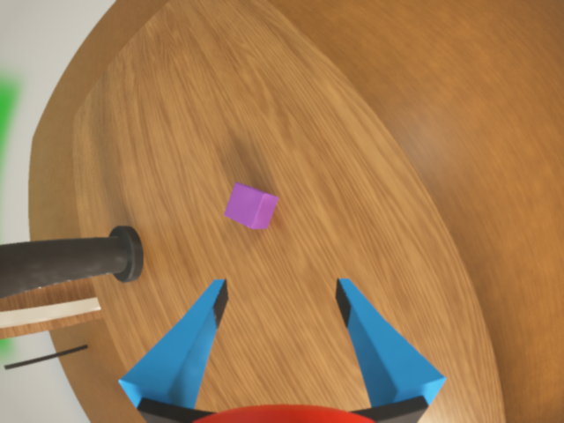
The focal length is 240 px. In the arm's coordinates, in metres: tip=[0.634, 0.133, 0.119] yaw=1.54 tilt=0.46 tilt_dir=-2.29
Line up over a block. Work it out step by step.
Block: pixel (250, 206)
Going straight down, the gripper lands at: (314, 267)
Offset right in the picture ~ -0.051 m
Offset up in the picture ~ 0.057 m
Picture right, in the arm's axes = (cos(yaw), sin(yaw)) = (cos(1.54), sin(1.54)) = (0.031, 1.000)
Picture up, in the arm's axes = (-sin(yaw), cos(yaw)) = (-1.000, 0.031)
Move = offset right * picture right + offset up * picture up = -0.051 * (0.031, 1.000) + 0.057 * (-1.000, 0.031) = (-0.059, -0.049) m
New position = tip + move = (0.634, 0.133) + (-0.059, -0.049) = (0.575, 0.084) m
Distance to move = sqrt((-0.059)**2 + (-0.049)**2) = 0.077 m
Lined up before moving (within 0.02 m)? 0.077 >= 0.02, so no
